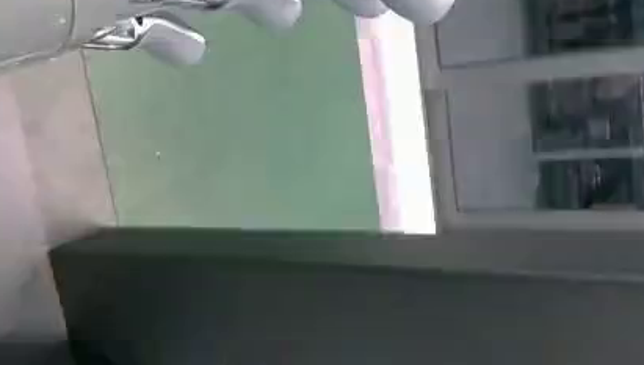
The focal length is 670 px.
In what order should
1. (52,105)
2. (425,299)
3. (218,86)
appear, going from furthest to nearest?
(218,86) > (52,105) > (425,299)

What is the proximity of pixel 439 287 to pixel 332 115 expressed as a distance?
0.41 meters

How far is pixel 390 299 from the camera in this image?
0.22 meters

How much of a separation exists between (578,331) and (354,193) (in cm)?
45.9

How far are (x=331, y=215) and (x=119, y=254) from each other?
1.089 ft

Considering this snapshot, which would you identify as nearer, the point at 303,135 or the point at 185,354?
the point at 185,354

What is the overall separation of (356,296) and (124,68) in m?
0.22

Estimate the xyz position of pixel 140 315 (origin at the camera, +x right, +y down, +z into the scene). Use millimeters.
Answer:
(-79, 58, 286)

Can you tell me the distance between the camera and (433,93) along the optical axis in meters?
2.50

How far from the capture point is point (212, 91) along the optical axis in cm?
44.8

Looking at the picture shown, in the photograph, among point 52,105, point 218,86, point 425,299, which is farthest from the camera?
point 218,86

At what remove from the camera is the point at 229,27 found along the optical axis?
0.47 metres

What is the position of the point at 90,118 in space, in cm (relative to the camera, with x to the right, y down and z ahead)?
(-11.8, -3.3, 33.5)

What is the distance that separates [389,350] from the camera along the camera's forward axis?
225 millimetres

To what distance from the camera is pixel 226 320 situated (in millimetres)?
260

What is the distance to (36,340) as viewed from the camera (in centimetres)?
30.2

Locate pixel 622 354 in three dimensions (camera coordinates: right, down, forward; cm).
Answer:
(8.3, 4.8, 18.8)

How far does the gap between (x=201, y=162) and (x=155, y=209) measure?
0.06 meters

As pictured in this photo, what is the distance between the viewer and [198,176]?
1.404 feet

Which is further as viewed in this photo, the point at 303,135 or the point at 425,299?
the point at 303,135

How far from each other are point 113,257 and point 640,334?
0.668 feet

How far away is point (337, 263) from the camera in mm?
230

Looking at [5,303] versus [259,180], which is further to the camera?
[259,180]
